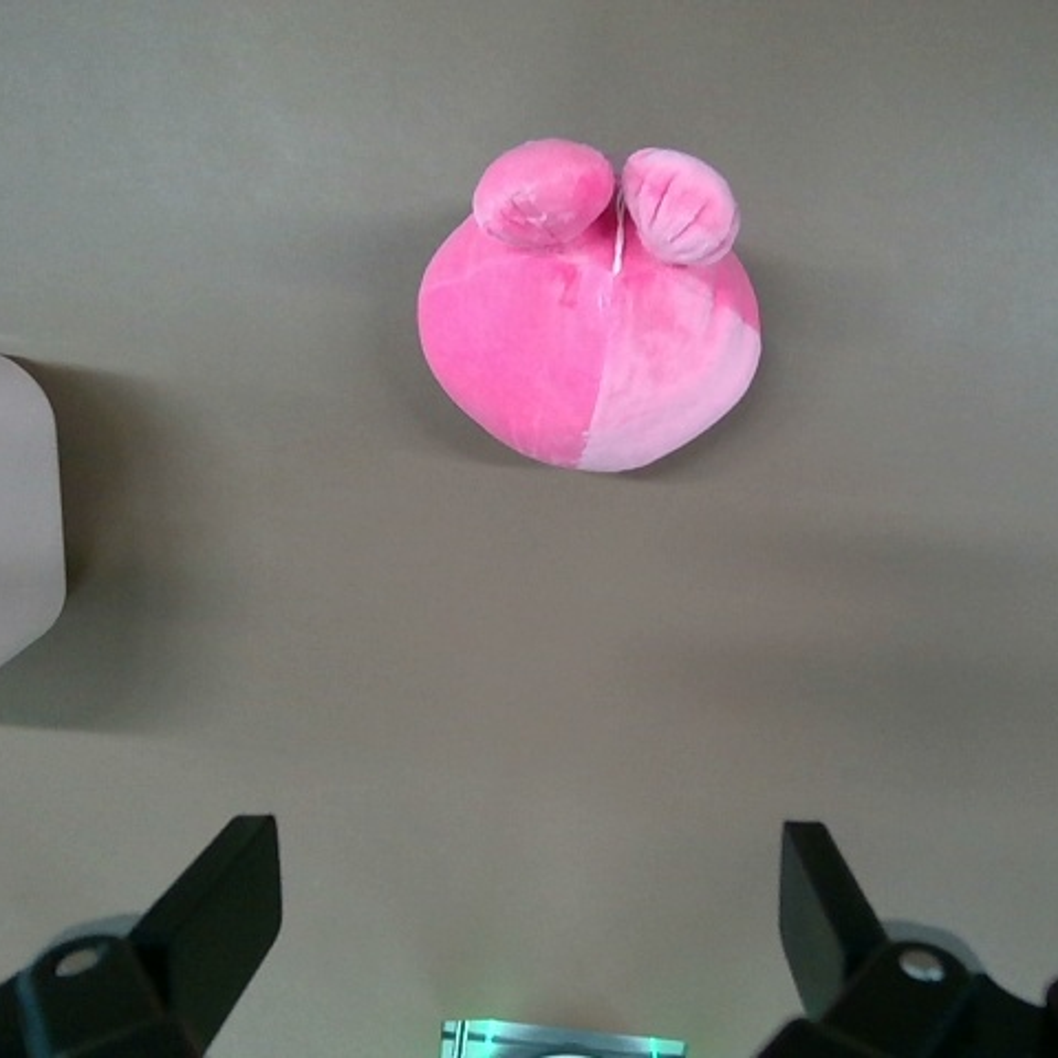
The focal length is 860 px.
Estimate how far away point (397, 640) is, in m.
0.59
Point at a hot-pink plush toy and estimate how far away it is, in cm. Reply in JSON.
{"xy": [587, 307], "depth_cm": 39.2}
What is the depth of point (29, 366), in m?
0.54
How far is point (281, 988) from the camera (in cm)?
65.6
